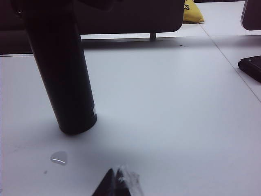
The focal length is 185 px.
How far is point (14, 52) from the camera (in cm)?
63.2
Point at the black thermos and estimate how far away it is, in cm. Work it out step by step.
Position in the image: (63, 73)
Endpoints: (38, 69), (83, 51)
Apparent size = √((83 - 38)² + (69 - 51)²) = 48 px
Real size ≈ 6.3 cm
Depth = focal length · real size / apparent size = 185 · 6.3 / 48 = 24.3 cm
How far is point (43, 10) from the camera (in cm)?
20.1
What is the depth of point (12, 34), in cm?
69.1
